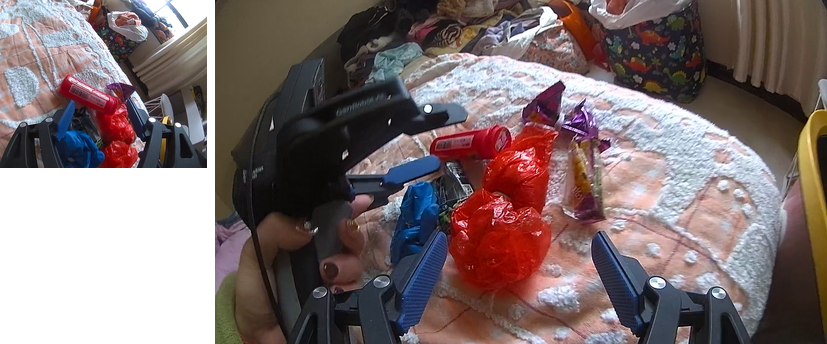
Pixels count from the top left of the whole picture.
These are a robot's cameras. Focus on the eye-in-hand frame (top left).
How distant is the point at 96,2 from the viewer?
0.96m

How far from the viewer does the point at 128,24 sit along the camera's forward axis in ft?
2.64

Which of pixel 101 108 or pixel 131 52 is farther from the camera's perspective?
pixel 131 52

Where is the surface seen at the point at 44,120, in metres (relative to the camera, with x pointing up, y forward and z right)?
(-0.034, 0.071, -0.053)

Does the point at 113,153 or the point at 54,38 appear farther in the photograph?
the point at 54,38

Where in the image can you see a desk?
(191, 117)

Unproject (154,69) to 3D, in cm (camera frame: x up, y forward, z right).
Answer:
(18.5, 113.4, 67.6)

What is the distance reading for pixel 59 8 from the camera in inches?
8.52

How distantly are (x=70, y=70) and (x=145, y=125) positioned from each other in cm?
14.0

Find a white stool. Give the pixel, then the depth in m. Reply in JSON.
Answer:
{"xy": [167, 108], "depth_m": 0.733}

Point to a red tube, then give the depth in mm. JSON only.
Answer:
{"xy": [87, 95], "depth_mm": 132}

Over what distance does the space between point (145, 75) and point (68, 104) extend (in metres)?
1.31

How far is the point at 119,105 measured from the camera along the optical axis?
185 millimetres

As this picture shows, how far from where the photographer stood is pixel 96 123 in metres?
0.15

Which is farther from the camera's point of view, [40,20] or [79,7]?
[79,7]

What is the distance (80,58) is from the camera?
177 mm

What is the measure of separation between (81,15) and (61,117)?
355 millimetres

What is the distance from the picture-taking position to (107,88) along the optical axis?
20.3 cm

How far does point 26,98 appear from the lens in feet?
0.30

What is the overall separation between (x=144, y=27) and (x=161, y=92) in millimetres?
905

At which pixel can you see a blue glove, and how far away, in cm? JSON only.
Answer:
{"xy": [81, 151], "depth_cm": 8.1}
